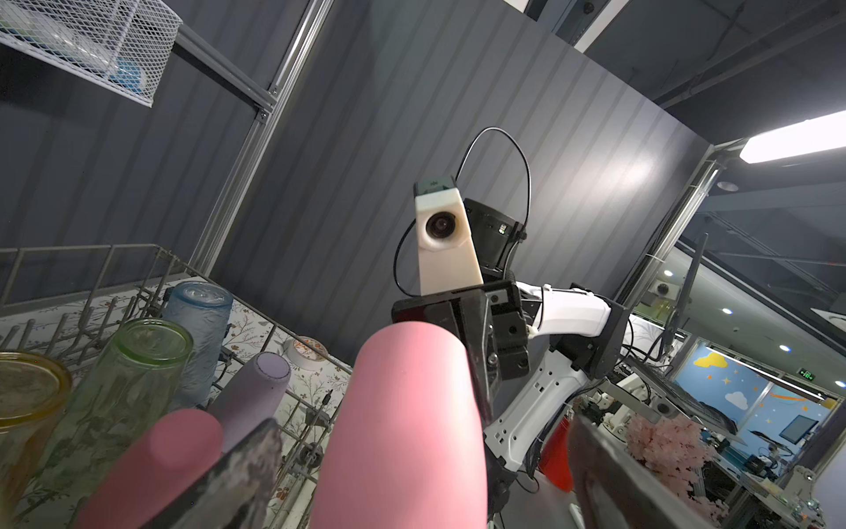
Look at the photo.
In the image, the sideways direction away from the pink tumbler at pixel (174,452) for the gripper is right.
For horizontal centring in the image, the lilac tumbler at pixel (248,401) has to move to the right.
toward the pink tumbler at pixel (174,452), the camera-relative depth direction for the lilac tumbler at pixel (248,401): closer
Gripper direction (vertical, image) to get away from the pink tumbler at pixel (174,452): up.
